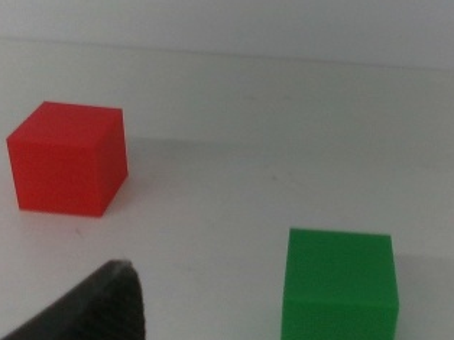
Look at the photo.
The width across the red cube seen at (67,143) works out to seven centimetres.
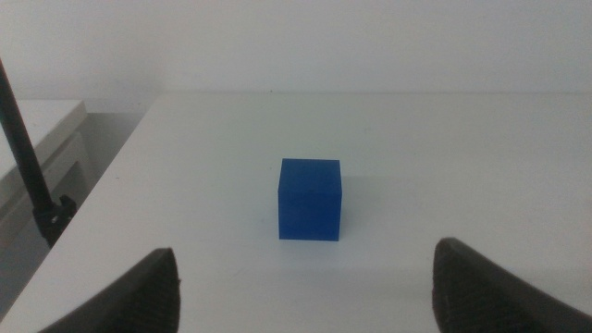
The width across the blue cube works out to five centimetres.
